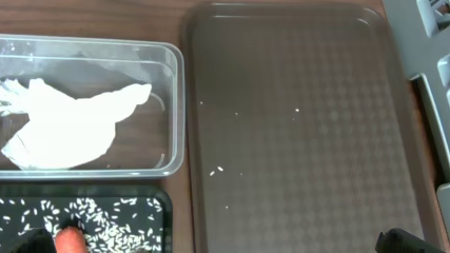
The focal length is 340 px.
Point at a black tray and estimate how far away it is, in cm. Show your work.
Position in the image: (306, 168)
Endpoints: (191, 163), (420, 152)
Span in pixels = √((420 − 191)² + (163 − 152)²) = 229 px
Physical span ≈ 30.2 cm
Depth = focal length × physical span ÷ span in pixels = 340 × 30.2 ÷ 229 = 44.8 cm
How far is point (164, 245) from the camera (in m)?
0.38
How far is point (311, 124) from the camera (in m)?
0.44
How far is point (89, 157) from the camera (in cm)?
38.0
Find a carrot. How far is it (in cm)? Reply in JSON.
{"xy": [70, 241], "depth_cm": 33.9}
